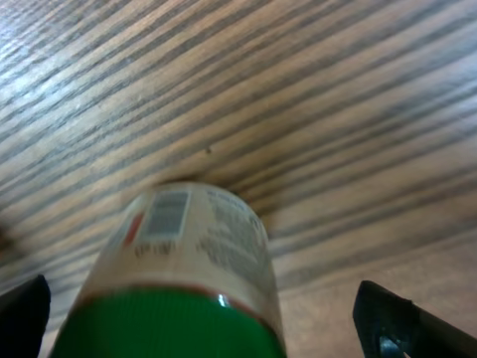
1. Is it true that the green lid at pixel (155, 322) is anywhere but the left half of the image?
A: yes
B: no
B
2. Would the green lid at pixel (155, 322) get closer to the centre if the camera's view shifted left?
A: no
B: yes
B
